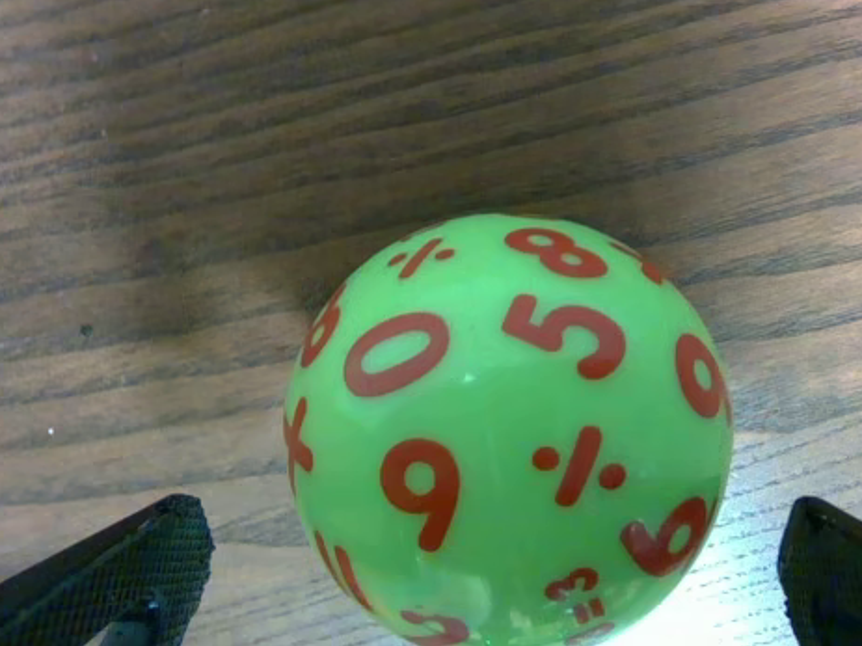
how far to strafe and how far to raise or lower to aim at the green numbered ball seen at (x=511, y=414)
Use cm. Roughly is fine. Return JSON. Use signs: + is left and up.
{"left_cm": 0, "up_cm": 3}
